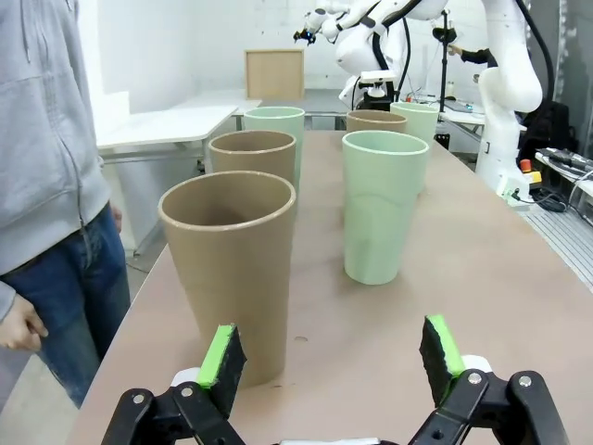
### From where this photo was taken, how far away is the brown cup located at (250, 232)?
6.9 inches or so.

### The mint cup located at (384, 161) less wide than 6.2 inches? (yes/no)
Yes

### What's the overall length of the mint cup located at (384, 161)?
close to 6.7 inches

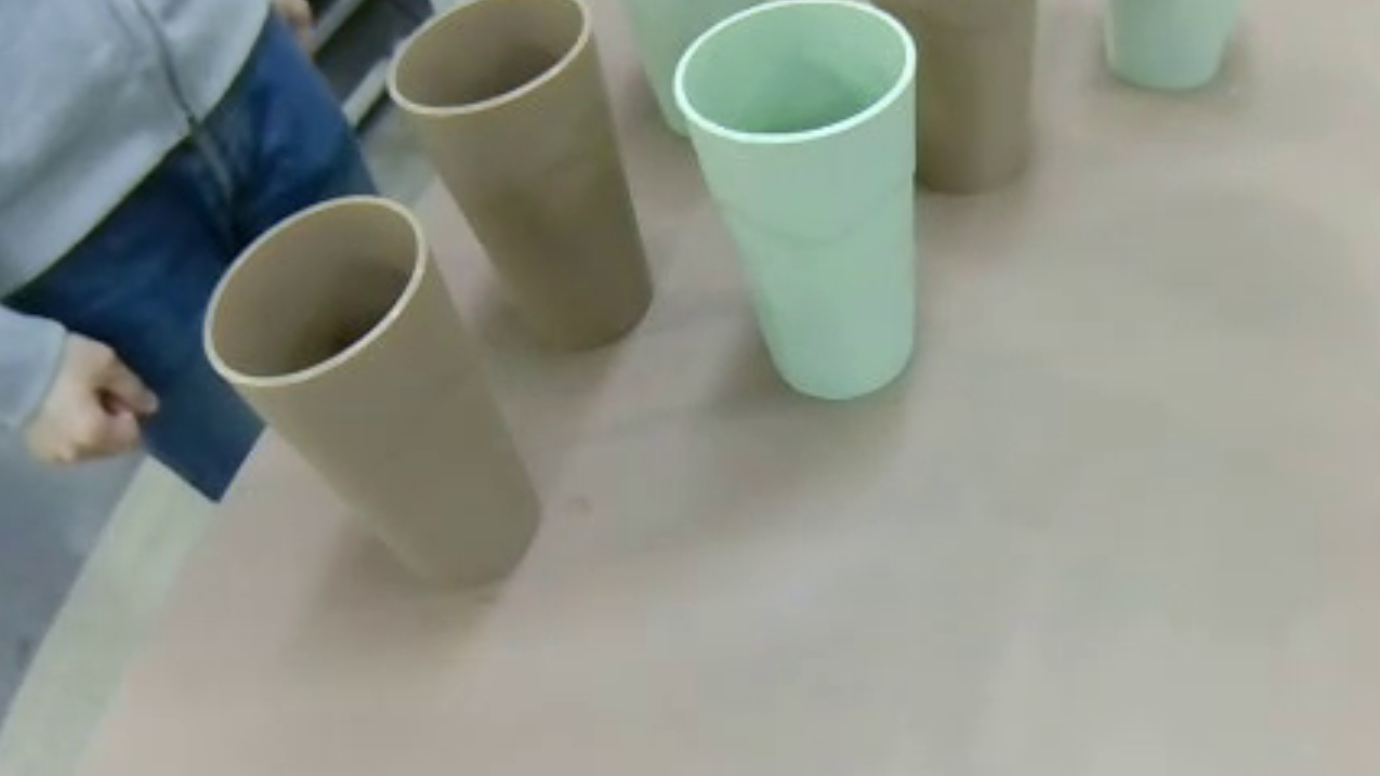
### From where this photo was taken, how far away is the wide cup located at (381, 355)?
14.5 inches or so.

